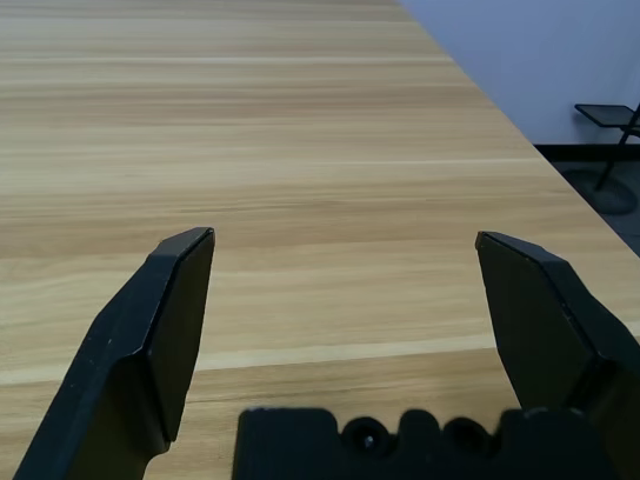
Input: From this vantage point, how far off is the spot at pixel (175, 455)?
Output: 7.5 inches
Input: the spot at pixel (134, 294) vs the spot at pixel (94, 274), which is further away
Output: The spot at pixel (94, 274)
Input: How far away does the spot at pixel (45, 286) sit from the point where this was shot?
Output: 9.7 inches
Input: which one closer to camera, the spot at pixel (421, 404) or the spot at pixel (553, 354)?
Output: The spot at pixel (553, 354)
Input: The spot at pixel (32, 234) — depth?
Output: 10.8 inches
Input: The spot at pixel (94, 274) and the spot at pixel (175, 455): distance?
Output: 4.5 inches
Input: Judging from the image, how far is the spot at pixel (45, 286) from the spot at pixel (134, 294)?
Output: 7.6 inches
